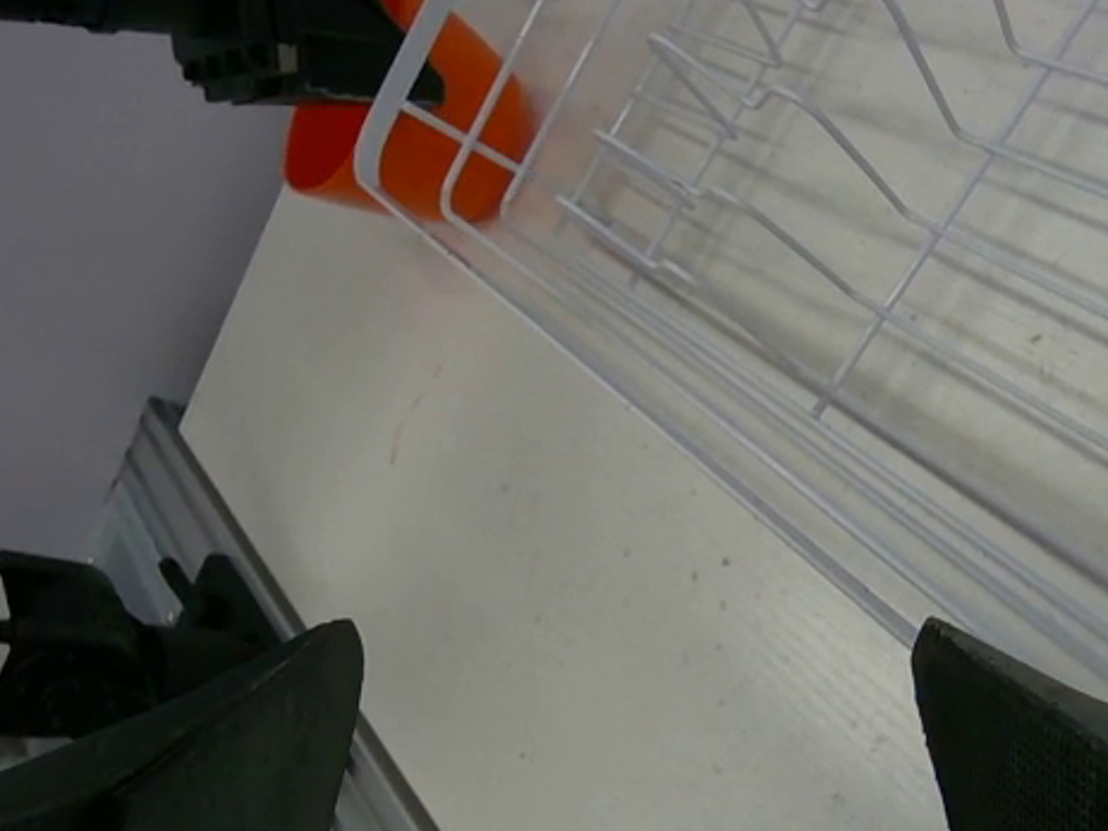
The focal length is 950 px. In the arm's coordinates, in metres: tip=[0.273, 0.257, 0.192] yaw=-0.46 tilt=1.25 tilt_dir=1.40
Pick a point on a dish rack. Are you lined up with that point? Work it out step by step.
Dish rack: at (968, 226)
Going straight down, the gripper lands at: (1022, 685)
Error right in the picture ≈ 0.000 m
Error up in the picture ≈ 0.153 m
Picture right, in the arm's axes = (cos(yaw), sin(yaw)) = (cos(-0.46), sin(-0.46)) = (0.896, -0.444)
Picture up, in the arm's axes = (-sin(yaw), cos(yaw)) = (0.444, 0.896)
Move = error right * picture right + error up * picture up = 0.000 * (0.896, -0.444) + 0.153 * (0.444, 0.896) = (0.068, 0.137) m
Goal = tip + move = (0.273, 0.257) + (0.068, 0.137) = (0.341, 0.394) m
Length of the move = sqrt(0.068^2 + 0.137^2) = 0.153 m
Lined up (within 0.02 m)? 0.153 >= 0.02, so no
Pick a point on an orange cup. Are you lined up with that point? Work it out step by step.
Orange cup: at (324, 128)
Going straight down, the gripper lands at: (1022, 685)
Error right in the picture ≈ -0.300 m
Error up in the picture ≈ 0.295 m
Picture right, in the arm's axes = (cos(yaw), sin(yaw)) = (cos(-0.46), sin(-0.46)) = (0.896, -0.444)
Picture up, in the arm's axes = (-sin(yaw), cos(yaw)) = (0.444, 0.896)
Move = error right * picture right + error up * picture up = -0.300 * (0.896, -0.444) + 0.295 * (0.444, 0.896) = (-0.138, 0.398) m
Goal = tip + move = (0.273, 0.257) + (-0.138, 0.398) = (0.135, 0.655) m
Length of the move = sqrt((-0.138)^2 + 0.398^2) = 0.421 m
Lined up (within 0.02 m)? 0.421 >= 0.02, so no
